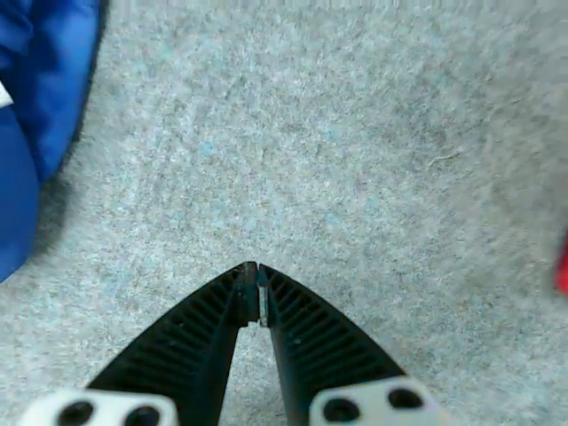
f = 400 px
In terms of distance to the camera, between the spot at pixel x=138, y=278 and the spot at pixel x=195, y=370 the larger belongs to the spot at pixel x=138, y=278.
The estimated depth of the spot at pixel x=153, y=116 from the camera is 20.2 cm.
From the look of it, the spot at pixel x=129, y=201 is 21.9 cm from the camera.
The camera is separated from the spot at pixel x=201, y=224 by 22.4 cm.
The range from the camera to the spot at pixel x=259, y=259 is 23.2 cm.
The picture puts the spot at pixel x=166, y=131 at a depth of 20.5 cm.
